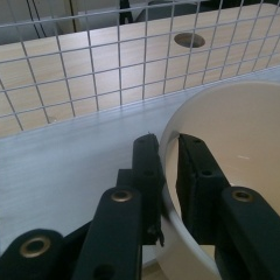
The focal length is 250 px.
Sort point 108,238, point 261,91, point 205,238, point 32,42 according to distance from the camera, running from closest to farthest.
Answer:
1. point 108,238
2. point 205,238
3. point 261,91
4. point 32,42

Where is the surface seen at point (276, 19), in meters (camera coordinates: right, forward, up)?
(0.253, 0.460, 0.222)

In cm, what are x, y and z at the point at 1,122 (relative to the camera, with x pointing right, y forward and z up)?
(-14.6, 26.8, 1.9)

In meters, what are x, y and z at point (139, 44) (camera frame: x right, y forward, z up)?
(-0.001, 0.383, 0.144)

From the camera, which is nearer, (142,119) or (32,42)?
(142,119)

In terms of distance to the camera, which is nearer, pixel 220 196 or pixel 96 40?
pixel 220 196

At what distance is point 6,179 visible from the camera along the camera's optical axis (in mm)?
206

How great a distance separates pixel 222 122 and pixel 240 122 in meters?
0.01

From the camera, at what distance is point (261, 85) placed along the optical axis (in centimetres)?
15.8

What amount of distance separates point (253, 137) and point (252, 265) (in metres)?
0.14

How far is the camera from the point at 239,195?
2.83 inches

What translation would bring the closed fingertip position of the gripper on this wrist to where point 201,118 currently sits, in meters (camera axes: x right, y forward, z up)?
(0.028, 0.046, 0.021)

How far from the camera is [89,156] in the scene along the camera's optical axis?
0.22m

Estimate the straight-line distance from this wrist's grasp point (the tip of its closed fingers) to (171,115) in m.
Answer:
0.15

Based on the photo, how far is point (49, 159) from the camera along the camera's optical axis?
0.22 m

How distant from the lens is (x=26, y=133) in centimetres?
23.8

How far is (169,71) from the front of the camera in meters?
0.33

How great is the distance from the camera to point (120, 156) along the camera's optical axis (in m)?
0.22

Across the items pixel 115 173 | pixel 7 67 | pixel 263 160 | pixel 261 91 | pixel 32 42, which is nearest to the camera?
pixel 261 91

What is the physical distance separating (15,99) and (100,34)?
181 mm

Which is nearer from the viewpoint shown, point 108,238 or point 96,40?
point 108,238

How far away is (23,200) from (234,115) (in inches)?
6.55

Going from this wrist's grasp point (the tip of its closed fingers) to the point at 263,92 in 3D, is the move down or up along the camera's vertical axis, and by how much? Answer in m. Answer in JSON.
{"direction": "up", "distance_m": 0.038}

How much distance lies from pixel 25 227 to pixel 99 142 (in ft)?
0.30

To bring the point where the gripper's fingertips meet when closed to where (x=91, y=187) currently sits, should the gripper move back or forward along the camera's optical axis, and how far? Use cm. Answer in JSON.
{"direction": "forward", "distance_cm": 9.0}

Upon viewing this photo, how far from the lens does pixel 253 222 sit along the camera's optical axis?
6.0cm

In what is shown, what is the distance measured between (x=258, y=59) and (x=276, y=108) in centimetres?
22.0
